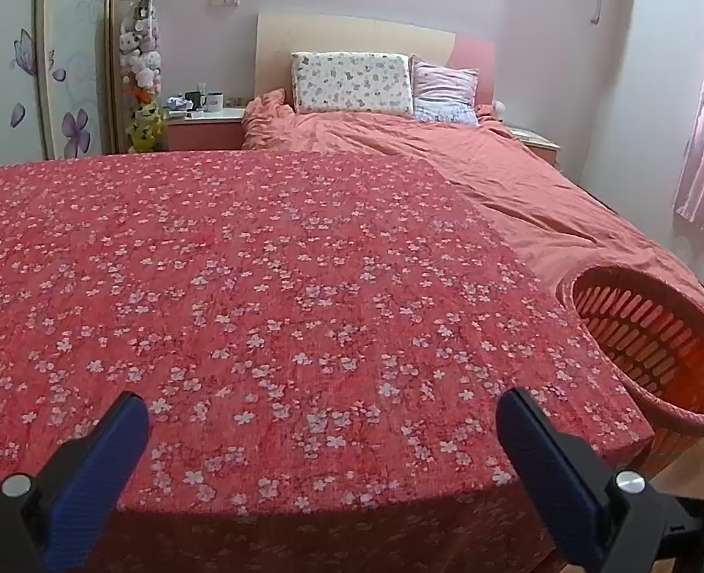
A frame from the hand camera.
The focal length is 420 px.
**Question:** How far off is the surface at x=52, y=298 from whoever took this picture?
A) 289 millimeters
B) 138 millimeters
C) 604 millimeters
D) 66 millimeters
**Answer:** A)

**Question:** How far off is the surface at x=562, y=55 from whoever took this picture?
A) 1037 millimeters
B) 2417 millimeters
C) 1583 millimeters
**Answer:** B)

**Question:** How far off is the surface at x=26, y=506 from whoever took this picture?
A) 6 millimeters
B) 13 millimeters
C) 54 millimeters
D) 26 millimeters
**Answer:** C)

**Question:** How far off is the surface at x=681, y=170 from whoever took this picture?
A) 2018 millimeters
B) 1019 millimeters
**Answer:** A)

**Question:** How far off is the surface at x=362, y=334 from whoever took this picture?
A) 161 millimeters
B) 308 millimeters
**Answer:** B)

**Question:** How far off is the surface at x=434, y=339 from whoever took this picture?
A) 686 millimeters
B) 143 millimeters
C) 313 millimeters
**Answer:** C)

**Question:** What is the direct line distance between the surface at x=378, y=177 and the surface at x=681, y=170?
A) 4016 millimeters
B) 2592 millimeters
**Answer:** B)

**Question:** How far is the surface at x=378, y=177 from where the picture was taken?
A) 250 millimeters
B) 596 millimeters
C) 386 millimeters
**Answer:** B)

